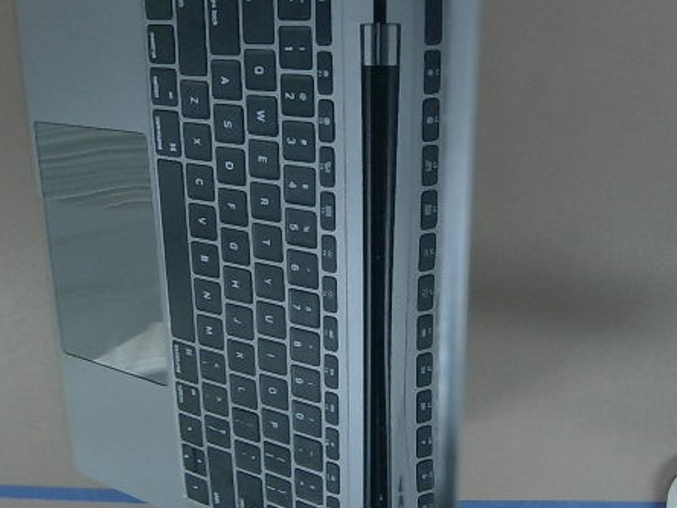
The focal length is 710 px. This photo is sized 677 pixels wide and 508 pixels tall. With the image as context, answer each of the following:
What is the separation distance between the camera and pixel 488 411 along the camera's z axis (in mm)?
403

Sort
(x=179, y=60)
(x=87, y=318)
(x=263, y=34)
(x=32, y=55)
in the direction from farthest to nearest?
(x=87, y=318) > (x=32, y=55) > (x=179, y=60) > (x=263, y=34)

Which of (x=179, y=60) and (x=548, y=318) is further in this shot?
(x=548, y=318)

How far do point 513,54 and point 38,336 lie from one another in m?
0.308

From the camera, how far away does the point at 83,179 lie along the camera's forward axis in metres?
0.381

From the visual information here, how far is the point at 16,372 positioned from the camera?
0.430 metres

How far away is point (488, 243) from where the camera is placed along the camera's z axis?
14.61 inches

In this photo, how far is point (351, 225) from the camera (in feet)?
1.024

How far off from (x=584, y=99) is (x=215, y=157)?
183 millimetres

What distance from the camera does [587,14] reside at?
0.332 metres

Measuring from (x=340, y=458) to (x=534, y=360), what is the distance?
119 millimetres

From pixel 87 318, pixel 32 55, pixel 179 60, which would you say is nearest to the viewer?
pixel 179 60

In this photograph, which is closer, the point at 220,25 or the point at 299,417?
the point at 220,25

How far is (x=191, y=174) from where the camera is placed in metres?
0.349

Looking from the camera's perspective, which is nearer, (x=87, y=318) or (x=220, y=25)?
(x=220, y=25)

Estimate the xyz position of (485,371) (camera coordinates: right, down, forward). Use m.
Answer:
(0.082, 0.066, 0.394)

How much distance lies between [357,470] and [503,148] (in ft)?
0.589

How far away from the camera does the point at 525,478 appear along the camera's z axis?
1.364 ft

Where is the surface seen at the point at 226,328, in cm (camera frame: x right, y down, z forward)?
(-5.8, 3.9, 37.0)

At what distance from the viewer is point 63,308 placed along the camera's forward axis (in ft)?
1.350

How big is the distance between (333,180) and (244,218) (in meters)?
0.056

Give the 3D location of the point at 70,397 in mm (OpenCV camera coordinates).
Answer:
(-158, 85, 429)

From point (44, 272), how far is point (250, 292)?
133 millimetres
